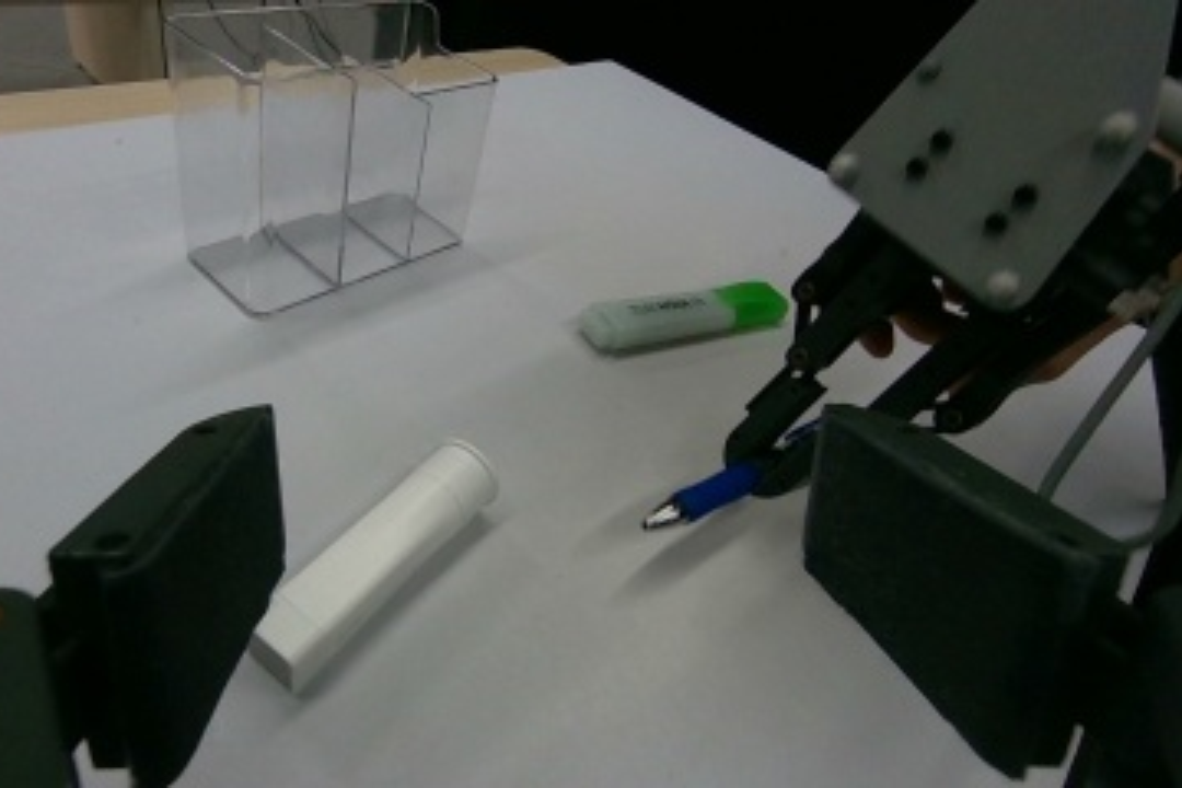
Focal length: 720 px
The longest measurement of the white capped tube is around 90 millimetres.
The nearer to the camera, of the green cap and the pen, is the pen.
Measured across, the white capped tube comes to 23 millimetres.
